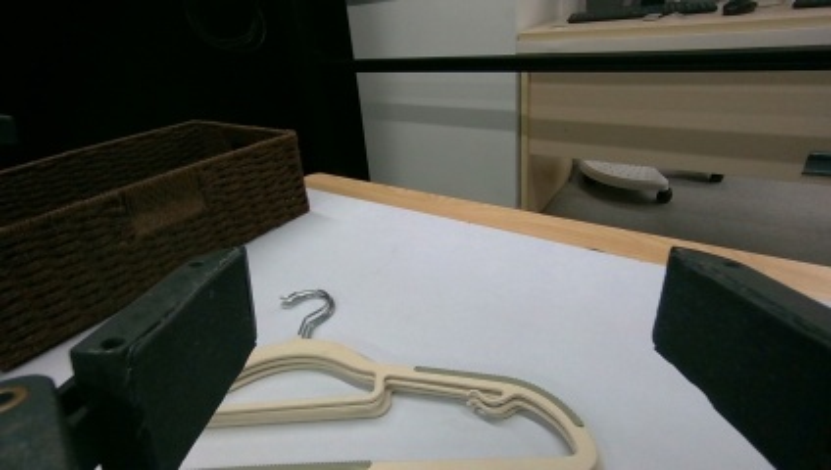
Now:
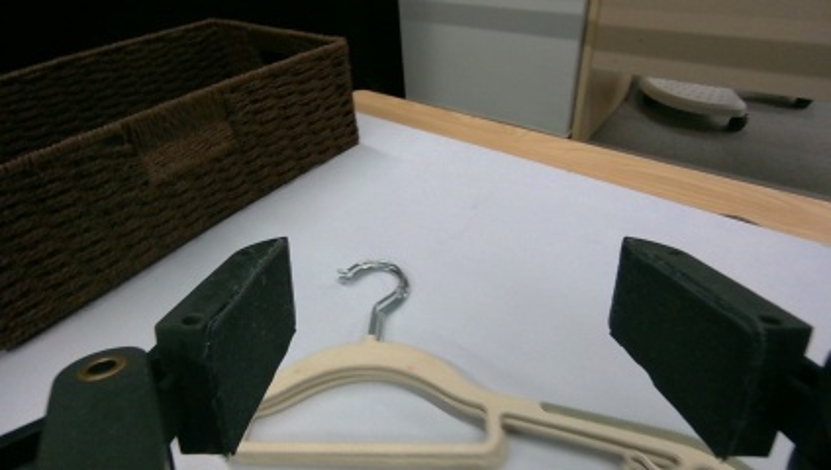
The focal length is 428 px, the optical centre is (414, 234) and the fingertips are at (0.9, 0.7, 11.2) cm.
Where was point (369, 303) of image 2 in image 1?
[302, 317]
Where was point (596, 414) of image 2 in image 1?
[452, 370]
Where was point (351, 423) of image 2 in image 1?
[278, 395]
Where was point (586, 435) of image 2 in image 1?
[443, 385]
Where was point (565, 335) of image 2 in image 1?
[445, 328]
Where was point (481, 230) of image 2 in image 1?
[395, 266]
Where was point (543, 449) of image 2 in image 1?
[418, 401]
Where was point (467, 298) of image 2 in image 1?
[377, 311]
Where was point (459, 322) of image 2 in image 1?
[368, 326]
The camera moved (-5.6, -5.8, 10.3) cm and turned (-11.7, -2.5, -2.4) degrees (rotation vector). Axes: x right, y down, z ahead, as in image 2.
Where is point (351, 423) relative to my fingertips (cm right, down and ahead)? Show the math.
Same point in image 1: (278, 395)
Lens distortion: small
With the camera's turn undone = (278, 395) rotated by (11.7, 2.5, 2.4) degrees = (300, 295)
Disparity in y = 295 - 423 = -128 px
Pixels from centre = 295 - 234 = 61 px
Depth = (focal length * move down - pixels from centre * move ahead) / disparity = (428 * (-5.8) - 61 * 10.3) / (-128) = (-2482.4 - 628.3) / (-128) = -3110.7 / (-128) = 24.3 cm
Right of the camera ≈ -3.6 cm
Down from the camera ≈ 10.9 cm
From the fingertips = (right, down, depth) - fingertips = (-3.6, 10.9, 24.3) - (0.9, 0.7, 11.2) = (-4.5, 10.2, 13.1) cm
Between the fingers? no
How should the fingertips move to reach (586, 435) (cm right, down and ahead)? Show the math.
Same point in image 1: (443, 385)
Lens distortion: small
With the camera's turn undone = (443, 385) rotated by (11.7, 2.5, 2.4) degrees = (456, 294)
Disparity in y = 294 - 435 = -141 px
Pixels from centre = 294 - 234 = 60 px
Depth = (focal length * move down - pixels from centre * move ahead) / disparity = (428 * (-5.8) - 60 * 10.3) / (-141) = (-2482.4 - 618) / (-141) = -3100.4 / (-141) = 22.0 cm
Right of the camera ≈ 8.9 cm
Down from the camera ≈ 10.5 cm
From the fingertips = (right, down, depth) - fingertips = (8.9, 10.5, 22.0) - (0.9, 0.7, 11.2) = (8.0, 9.8, 10.8) cm
Between the fingers? no
